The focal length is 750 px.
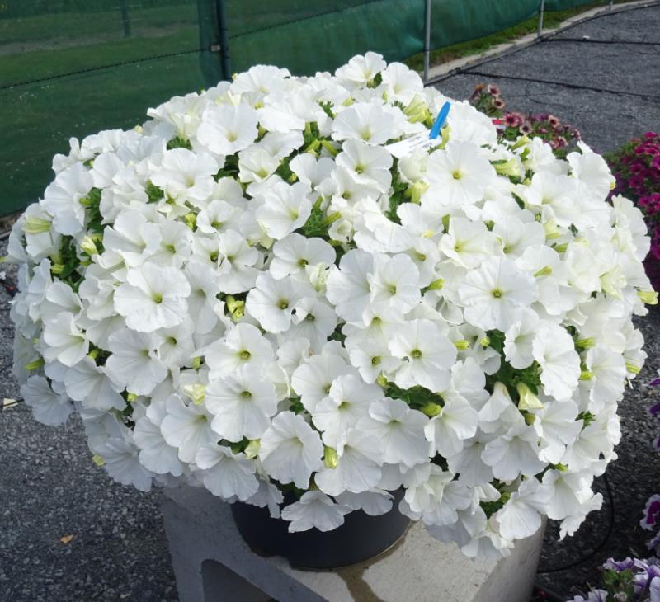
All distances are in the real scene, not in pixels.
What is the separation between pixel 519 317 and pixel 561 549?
62.9 inches

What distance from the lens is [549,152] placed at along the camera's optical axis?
1647 millimetres

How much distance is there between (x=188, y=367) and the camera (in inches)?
50.7

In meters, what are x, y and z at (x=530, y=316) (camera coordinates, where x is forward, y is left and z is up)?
(1.21, -0.32, -0.02)

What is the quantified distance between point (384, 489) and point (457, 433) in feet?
0.59

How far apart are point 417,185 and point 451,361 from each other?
35 cm

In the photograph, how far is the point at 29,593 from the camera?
2416mm

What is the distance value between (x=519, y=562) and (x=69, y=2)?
15.6 ft

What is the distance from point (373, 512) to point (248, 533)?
524 mm

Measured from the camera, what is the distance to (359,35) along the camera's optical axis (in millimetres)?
7066

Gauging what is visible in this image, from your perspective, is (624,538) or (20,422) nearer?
(624,538)

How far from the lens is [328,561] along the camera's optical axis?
164 cm

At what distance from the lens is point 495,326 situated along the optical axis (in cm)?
119

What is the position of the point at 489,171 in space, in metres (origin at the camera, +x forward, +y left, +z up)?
(1.35, -0.29, 0.23)

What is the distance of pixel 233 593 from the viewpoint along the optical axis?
6.84ft

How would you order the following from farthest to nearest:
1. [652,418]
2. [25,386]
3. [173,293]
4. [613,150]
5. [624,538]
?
[613,150], [652,418], [624,538], [25,386], [173,293]

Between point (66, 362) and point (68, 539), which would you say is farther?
point (68, 539)

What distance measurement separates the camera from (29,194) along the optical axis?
4879mm

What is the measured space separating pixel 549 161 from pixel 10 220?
4.13 metres

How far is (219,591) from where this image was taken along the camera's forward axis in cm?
204

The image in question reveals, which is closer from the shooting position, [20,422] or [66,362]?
[66,362]

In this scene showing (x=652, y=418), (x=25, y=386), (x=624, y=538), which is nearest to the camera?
(x=25, y=386)

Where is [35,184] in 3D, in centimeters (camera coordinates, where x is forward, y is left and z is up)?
(489, 191, 76)
